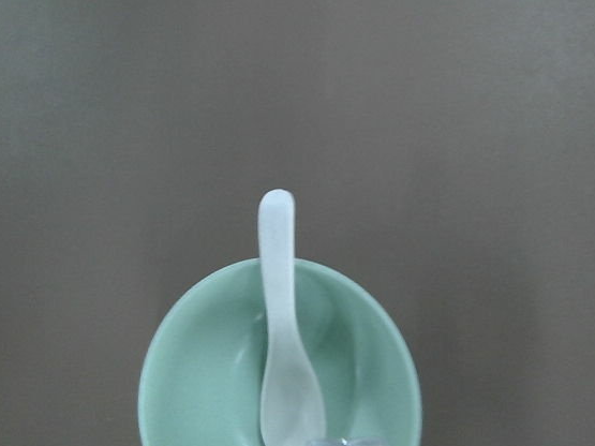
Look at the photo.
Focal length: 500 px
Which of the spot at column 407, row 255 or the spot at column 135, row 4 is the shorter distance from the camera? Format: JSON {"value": "spot at column 407, row 255"}
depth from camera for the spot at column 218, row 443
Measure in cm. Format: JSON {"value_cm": 25.9}
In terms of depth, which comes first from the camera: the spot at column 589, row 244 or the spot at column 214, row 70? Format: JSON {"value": "spot at column 589, row 244"}
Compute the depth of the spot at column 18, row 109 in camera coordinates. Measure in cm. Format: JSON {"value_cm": 37.5}
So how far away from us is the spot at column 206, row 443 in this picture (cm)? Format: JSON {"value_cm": 25.6}
